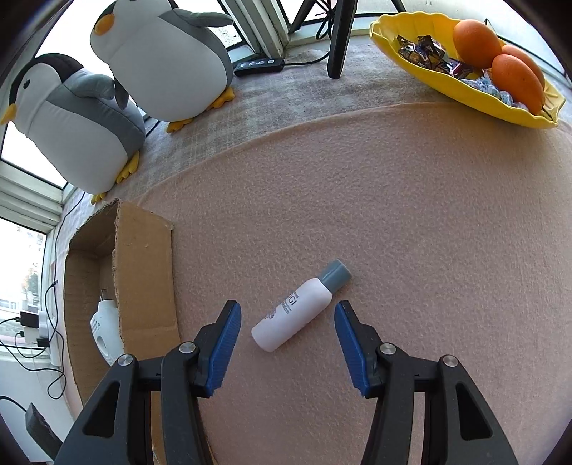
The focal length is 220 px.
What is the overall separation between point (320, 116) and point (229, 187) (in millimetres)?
105

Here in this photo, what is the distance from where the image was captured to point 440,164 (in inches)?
5.12

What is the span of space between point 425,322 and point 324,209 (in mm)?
103

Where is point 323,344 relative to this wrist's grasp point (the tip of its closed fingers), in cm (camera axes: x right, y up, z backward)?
(2.2, -2.5, -0.2)

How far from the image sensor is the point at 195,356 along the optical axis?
71 millimetres

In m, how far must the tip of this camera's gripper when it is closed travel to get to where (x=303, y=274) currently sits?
0.027

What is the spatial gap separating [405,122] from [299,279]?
15.8 centimetres

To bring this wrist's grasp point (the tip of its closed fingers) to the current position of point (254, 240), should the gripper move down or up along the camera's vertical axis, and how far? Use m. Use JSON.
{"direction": "up", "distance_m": 0.042}

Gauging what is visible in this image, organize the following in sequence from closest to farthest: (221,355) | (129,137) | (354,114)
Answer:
(221,355) → (354,114) → (129,137)

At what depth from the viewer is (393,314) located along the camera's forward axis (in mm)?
123

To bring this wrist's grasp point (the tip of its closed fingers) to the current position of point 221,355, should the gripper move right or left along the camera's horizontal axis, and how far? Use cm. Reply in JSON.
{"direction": "left", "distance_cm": 2.8}

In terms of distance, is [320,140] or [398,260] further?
[320,140]

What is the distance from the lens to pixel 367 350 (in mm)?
75

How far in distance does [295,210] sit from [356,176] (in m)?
0.051

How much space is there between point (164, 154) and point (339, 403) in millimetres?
314

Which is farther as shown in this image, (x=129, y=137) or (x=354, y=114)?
(x=129, y=137)

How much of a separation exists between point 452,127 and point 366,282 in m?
0.158

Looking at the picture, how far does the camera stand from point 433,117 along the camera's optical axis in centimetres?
13.8

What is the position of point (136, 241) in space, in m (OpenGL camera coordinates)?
(-0.115, 0.005, -0.140)

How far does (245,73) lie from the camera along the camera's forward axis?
223 mm

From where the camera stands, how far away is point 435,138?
0.135 meters

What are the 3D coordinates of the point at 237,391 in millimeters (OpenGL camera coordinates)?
(-38, -109, -141)

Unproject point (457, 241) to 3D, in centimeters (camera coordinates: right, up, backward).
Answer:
(11.6, 0.5, -11.7)

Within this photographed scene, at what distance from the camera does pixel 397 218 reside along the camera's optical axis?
0.440 ft

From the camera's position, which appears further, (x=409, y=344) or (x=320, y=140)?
(x=320, y=140)

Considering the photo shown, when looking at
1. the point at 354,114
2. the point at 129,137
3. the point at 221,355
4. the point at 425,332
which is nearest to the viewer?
the point at 221,355

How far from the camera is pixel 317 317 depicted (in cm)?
13.7
